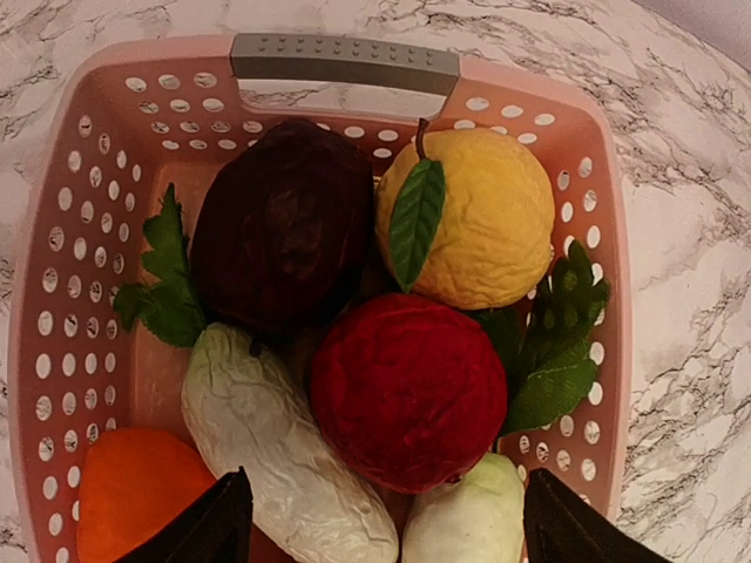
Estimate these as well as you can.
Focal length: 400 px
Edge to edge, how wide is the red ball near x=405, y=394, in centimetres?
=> 7.0
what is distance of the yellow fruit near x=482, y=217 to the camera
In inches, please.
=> 4.9
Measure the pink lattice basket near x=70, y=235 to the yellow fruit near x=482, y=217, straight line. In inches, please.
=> 5.8
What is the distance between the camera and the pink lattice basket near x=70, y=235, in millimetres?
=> 114
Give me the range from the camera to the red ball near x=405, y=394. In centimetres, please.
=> 11.7
